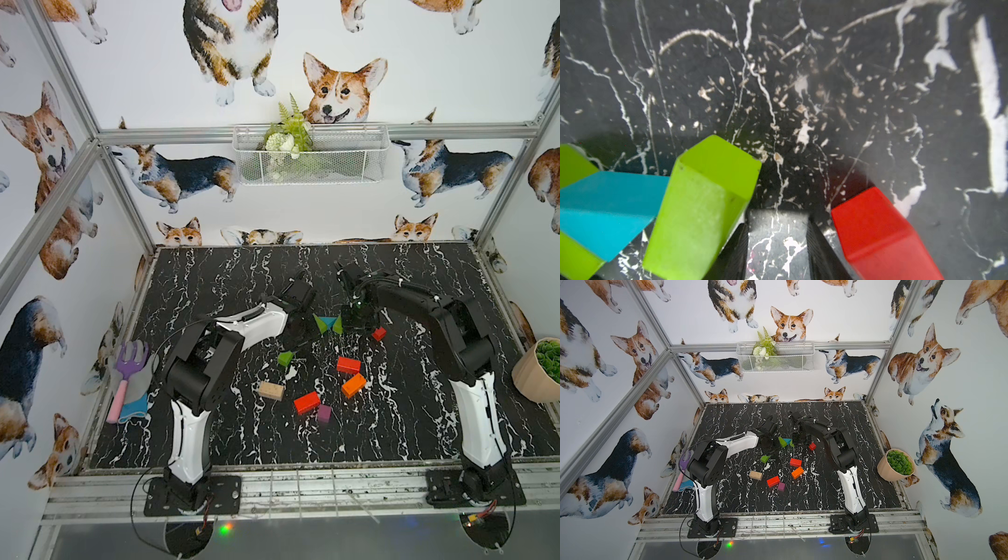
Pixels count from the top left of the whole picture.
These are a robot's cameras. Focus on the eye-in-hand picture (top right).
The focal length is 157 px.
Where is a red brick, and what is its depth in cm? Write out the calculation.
Pixel: (880, 231)
Edges: (851, 266), (914, 229)
Span in the image = √((914 - 851)² + (266 - 229)²) = 73 px
Real span ≈ 2.8 cm
Distance = focal length × real span / span in the image = 157 × 2.8 / 73 = 6.0 cm
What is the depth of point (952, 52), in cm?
6.5
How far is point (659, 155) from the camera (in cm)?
8.9
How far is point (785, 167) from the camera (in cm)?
8.5
